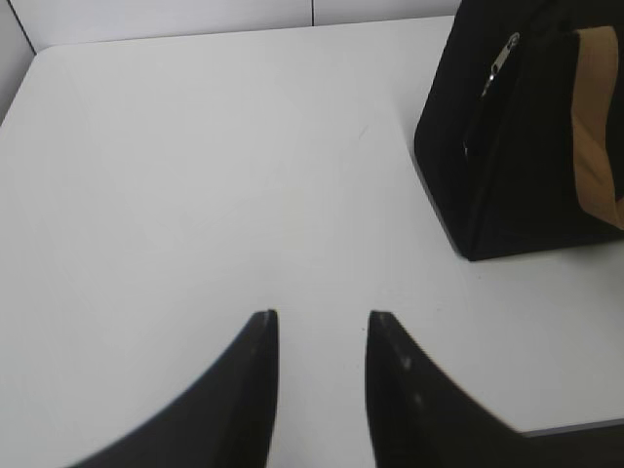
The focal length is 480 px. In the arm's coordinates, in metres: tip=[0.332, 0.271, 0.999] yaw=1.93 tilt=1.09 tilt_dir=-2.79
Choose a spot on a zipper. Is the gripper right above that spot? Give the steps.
Zipper: at (502, 58)
Spot straight below the gripper: below the image
Gap right in the image ≈ 0.124 m
Gap up in the image ≈ 0.246 m
Image right, in the arm's axes = (cos(yaw), sin(yaw)) = (cos(1.93), sin(1.93)) = (-0.352, 0.936)
Image up, in the arm's axes = (-sin(yaw), cos(yaw)) = (-0.936, -0.352)
Move = gap right × image right + gap up × image up = 0.124 × (-0.352, 0.936) + 0.246 × (-0.936, -0.352) = (-0.274, 0.029) m
New position = tip + move = (0.332, 0.271) + (-0.274, 0.029) = (0.058, 0.300) m
Length of the move = √((-0.274)² + 0.029²) = 0.276 m
Lined up (within 0.02 m)? 0.276 ≥ 0.02, so no
